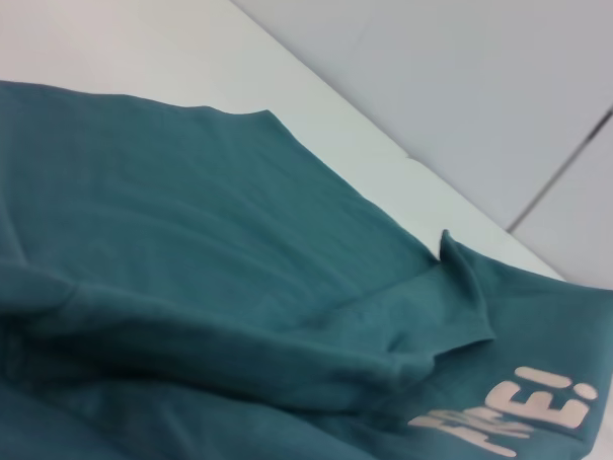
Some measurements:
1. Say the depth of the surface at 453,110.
932 mm
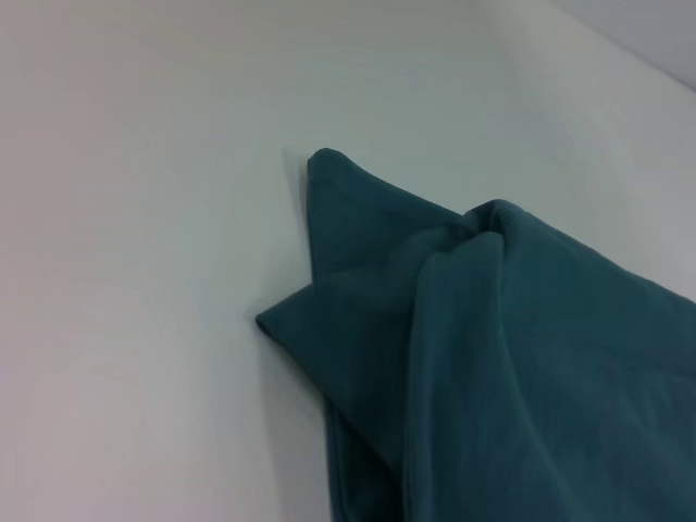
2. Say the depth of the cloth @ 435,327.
245 mm
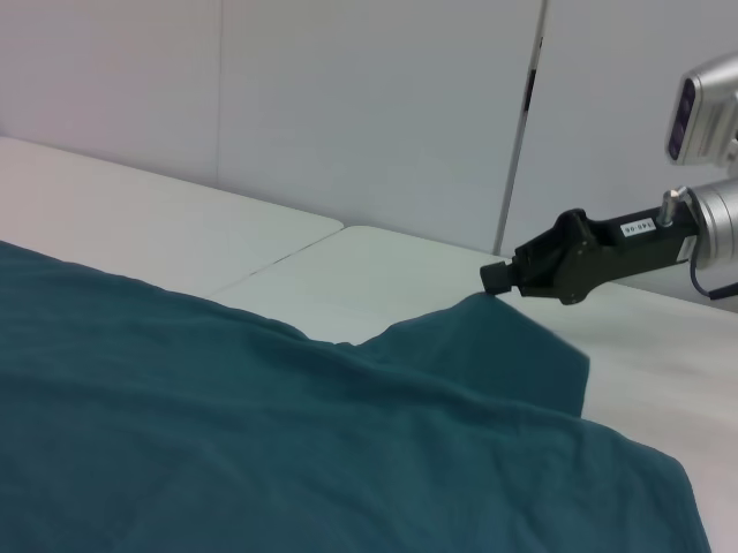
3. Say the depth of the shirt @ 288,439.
419 mm
